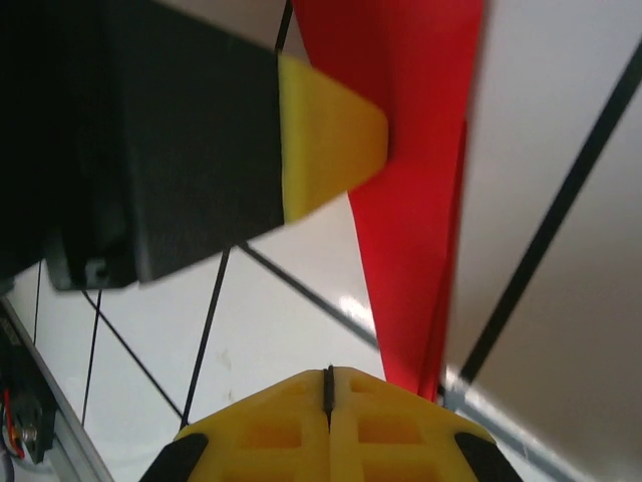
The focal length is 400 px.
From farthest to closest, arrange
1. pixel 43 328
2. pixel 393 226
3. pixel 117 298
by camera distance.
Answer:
pixel 43 328 → pixel 117 298 → pixel 393 226

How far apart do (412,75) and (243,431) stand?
94mm

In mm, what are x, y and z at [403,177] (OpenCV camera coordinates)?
(23, -19, 110)

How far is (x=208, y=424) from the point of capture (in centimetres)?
6.7

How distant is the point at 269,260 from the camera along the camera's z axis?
0.481ft

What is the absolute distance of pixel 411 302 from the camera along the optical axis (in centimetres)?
11.1

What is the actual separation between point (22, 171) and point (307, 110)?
0.058 meters

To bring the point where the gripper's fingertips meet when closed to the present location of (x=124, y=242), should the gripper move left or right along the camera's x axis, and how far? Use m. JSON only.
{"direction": "left", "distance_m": 0.045}

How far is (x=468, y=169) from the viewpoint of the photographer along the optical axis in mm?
99

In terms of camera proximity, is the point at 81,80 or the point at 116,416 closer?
the point at 81,80

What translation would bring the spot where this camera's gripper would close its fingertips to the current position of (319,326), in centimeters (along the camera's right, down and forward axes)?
(-0.2, -0.7, 4.1)

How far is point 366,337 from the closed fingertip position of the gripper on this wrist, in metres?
0.033

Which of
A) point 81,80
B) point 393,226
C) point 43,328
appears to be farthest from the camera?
point 43,328

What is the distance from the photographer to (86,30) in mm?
73

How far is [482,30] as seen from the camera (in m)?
0.094

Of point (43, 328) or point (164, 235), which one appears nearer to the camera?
point (164, 235)

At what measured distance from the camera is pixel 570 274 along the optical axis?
0.287 feet

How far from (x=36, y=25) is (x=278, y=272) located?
0.311 ft

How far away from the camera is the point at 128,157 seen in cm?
7.6

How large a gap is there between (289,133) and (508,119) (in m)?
0.052

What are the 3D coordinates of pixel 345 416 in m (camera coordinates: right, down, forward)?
(0.004, 0.030, 0.069)

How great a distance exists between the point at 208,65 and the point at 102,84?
2.1 centimetres

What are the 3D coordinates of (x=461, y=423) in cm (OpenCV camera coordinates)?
(2.4, 3.0, 6.6)

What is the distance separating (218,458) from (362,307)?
7.2 cm

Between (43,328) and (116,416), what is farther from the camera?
(43,328)

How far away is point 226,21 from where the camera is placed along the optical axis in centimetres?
14.9

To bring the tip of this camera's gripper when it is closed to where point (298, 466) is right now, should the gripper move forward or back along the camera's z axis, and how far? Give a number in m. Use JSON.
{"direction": "back", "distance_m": 0.037}
